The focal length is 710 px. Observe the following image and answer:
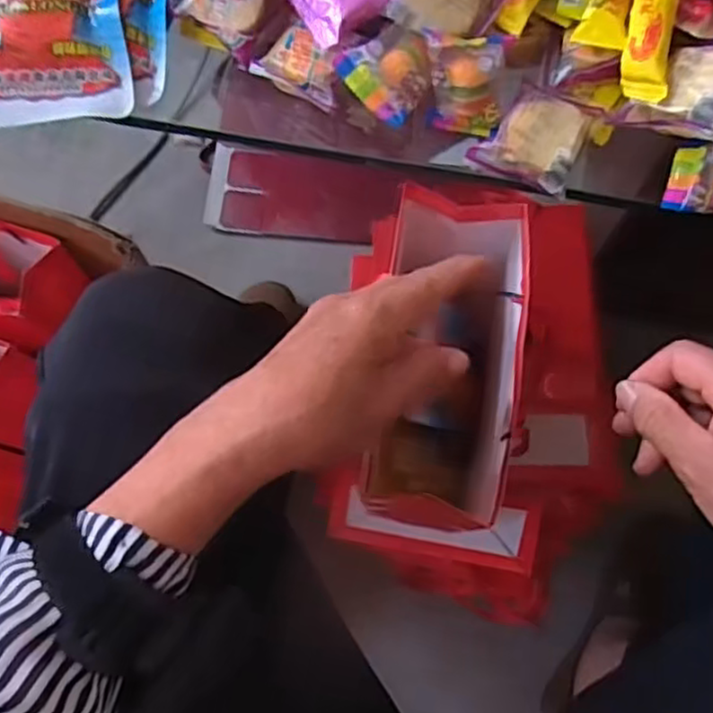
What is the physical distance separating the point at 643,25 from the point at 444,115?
106mm

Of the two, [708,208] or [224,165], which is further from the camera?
[224,165]

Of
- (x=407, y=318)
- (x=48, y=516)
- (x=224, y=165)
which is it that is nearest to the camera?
(x=48, y=516)

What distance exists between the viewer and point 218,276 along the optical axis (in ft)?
3.03

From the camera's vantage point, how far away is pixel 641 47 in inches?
13.90

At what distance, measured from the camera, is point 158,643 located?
0.962 feet

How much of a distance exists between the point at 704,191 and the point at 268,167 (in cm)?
64.2

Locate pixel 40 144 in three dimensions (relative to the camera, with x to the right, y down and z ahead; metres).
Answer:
(-0.419, -0.282, 0.948)

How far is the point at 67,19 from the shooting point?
39.4 centimetres

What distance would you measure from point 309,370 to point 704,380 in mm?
187

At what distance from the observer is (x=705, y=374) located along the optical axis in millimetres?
338

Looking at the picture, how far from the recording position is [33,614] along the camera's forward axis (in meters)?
0.26

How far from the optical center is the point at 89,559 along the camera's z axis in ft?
0.88

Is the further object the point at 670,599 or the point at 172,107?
the point at 172,107

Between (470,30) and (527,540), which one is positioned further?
(527,540)

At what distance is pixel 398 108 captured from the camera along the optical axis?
0.38 m

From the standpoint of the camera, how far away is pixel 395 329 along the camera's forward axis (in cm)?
32.3

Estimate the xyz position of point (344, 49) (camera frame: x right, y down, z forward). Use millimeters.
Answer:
(-7, -165, 383)

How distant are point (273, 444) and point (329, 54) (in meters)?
0.22

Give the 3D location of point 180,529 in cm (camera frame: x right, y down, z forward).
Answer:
(-6.9, 6.7, 27.7)

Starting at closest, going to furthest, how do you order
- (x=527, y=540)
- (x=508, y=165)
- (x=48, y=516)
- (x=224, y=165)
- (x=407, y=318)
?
(x=48, y=516), (x=407, y=318), (x=508, y=165), (x=527, y=540), (x=224, y=165)

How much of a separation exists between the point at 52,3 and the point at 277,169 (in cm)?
51.9

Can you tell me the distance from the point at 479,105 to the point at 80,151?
29.70 inches
